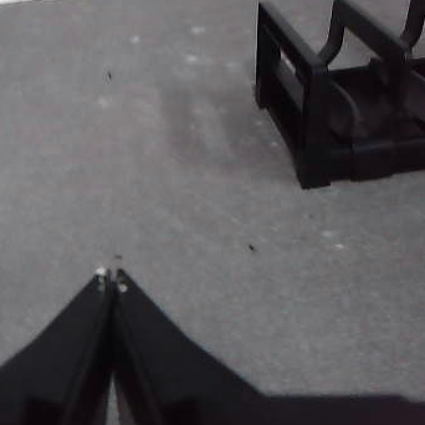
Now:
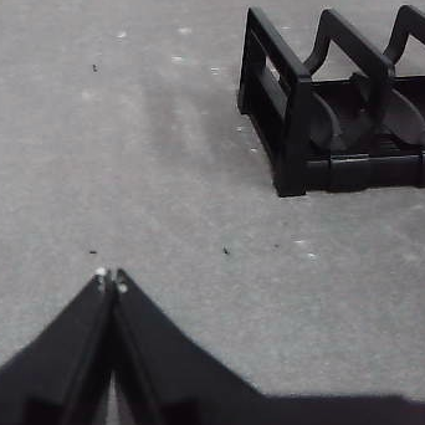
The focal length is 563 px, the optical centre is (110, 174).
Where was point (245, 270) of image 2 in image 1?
[272, 265]
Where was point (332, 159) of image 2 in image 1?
[354, 147]
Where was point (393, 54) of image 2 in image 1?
[410, 36]
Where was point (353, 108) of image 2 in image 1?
[373, 94]
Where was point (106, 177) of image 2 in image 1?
[127, 181]
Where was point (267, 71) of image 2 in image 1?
[283, 64]
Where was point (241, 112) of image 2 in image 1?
[259, 106]
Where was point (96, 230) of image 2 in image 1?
[120, 235]
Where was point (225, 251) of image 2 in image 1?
[251, 247]
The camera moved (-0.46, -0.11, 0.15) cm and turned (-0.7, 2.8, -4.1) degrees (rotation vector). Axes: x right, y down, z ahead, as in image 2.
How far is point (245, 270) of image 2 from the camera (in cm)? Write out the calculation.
In image 1: (272, 265)
Lens distortion: small
Corrected for the turn = (272, 265) rotated by (0.7, -2.8, 4.1) degrees = (236, 267)
Disparity in x = 236 - 245 = -9 px, too small to triangulate
Estimated depth ~ 29.6 cm
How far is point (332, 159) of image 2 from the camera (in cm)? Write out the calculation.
In image 1: (354, 147)
Lens distortion: small
Corrected for the turn = (354, 147) rotated by (0.7, -2.8, 4.1) degrees = (324, 157)
Disparity in x = 324 - 332 = -8 px, too small to triangulate
Estimated depth ~ 33.8 cm
